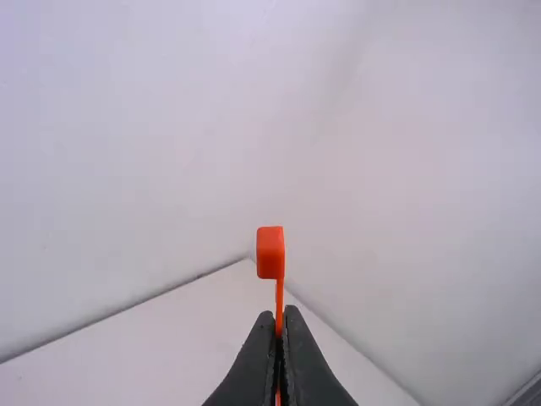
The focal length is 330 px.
The spot at 259,201 is how far from the spot at 115,200 in centimeters? Answer in JSON.
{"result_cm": 47}
How much depth separates the spot at 266,239 from the spot at 189,344 in centimeters? Answer in JSON.
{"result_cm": 58}
Measured from the camera, is the spot at 259,201 farther than the spot at 101,178? Answer in JSON.
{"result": true}
Could you check if the spot at 61,167 is closer to the camera than 57 cm? Answer in JSON.
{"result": true}
Quick one: depth of the spot at 95,199 in centimeters? Answer in JSON.
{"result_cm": 45}
